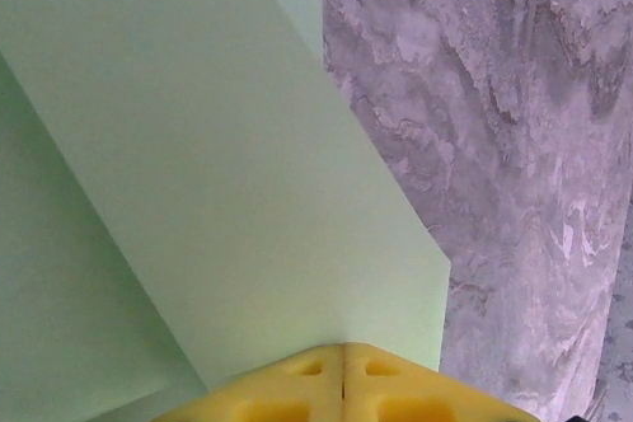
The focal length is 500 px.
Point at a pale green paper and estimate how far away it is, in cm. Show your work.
Pixel: (263, 223)
Edge pixels: (82, 186), (304, 44)
Span in the image = √((304 - 82)² + (186 - 44)²) = 264 px
Physical span ≈ 3.8 cm
Distance from the camera = focal length × physical span / span in the image = 500 × 3.8 / 264 = 7.2 cm
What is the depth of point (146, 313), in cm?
7.8
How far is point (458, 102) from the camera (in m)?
0.172
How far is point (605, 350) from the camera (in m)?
0.600
